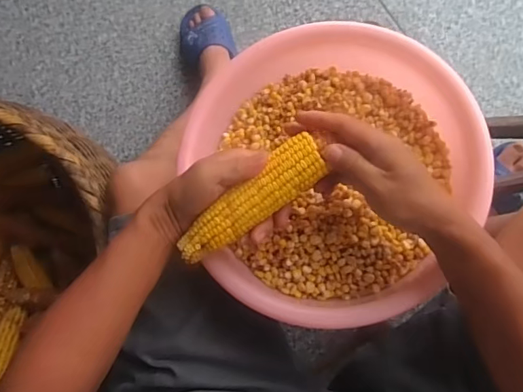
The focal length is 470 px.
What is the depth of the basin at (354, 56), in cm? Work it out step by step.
Edge pixels: (177, 174), (492, 174)
Actual size ~ 35.2 cm
Size in pixels = 492 - 177 = 315 px
Distance = focal length * actual size / size in pixels = 470 * 35.2 / 315 = 52.5 cm
